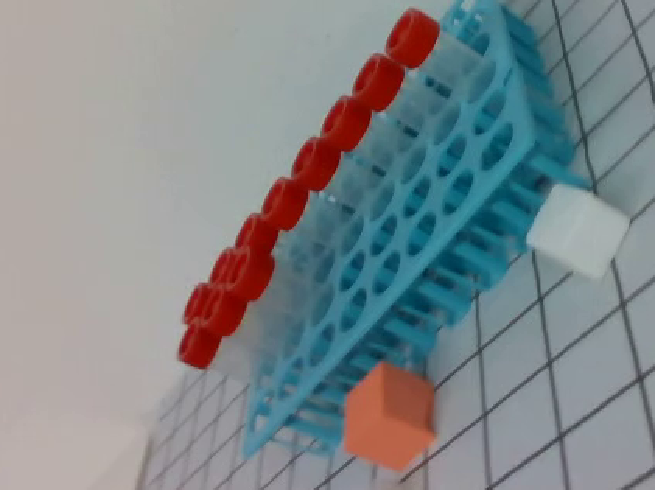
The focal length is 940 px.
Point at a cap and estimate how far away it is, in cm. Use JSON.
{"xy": [380, 77], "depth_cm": 50.2}
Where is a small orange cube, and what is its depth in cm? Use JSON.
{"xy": [391, 406], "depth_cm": 47.8}
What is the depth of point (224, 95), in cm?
71.3
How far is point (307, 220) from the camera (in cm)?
56.4
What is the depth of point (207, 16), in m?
0.668
